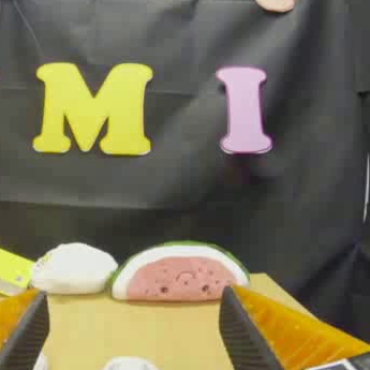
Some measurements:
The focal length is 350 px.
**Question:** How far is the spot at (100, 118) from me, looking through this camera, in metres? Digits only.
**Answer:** 0.987

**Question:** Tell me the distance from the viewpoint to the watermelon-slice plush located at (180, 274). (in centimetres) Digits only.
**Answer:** 68.7

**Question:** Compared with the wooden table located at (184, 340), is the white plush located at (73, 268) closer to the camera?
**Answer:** Nope

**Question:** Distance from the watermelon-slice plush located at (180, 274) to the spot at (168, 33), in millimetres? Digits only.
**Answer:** 836

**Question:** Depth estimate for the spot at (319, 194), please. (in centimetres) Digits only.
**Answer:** 108.6

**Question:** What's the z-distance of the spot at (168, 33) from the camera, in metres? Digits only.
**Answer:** 1.018

